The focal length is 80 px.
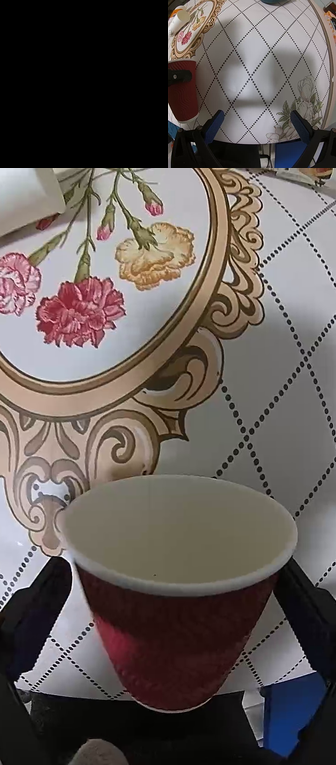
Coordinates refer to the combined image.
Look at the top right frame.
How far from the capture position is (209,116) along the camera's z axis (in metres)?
0.141

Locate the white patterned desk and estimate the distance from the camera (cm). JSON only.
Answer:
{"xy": [264, 64], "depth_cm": 13.1}

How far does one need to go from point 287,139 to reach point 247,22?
26.8cm

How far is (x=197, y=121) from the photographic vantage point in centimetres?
14.4

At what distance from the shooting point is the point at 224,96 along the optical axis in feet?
0.449

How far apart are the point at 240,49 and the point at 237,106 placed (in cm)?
10.3

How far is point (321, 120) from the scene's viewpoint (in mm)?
126

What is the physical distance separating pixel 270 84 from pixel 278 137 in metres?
0.118

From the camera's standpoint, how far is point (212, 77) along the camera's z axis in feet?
0.450

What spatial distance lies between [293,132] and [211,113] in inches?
7.01

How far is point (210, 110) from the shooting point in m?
0.140

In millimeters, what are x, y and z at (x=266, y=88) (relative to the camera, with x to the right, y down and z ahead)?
(25, 7, 133)

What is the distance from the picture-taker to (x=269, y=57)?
130mm

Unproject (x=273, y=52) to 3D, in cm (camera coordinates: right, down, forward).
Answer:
(3.7, -5.6, 12.9)

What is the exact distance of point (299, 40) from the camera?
0.123m
